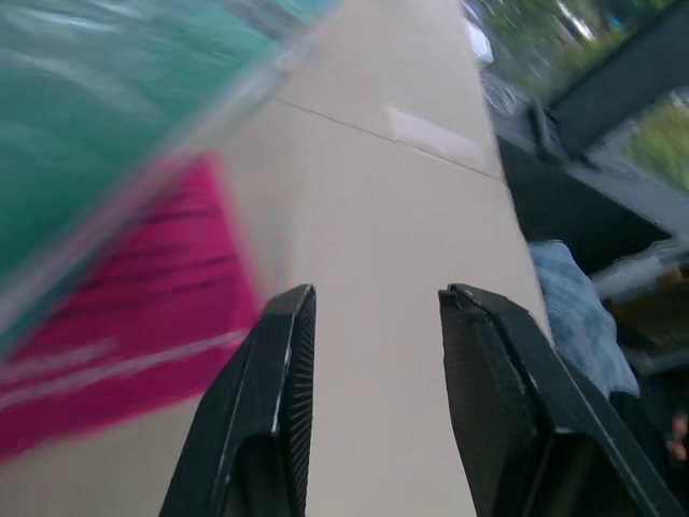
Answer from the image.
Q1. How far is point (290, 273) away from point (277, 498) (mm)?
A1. roughly 137 mm

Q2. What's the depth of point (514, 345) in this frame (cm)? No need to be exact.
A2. Approximately 7 cm.

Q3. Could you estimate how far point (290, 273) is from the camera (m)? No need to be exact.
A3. Somewhere near 0.20 m.

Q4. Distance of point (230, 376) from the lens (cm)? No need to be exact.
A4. The camera is 7 cm from point (230, 376).

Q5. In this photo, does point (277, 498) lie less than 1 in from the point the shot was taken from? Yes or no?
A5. No

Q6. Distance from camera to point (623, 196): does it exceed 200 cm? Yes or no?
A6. No

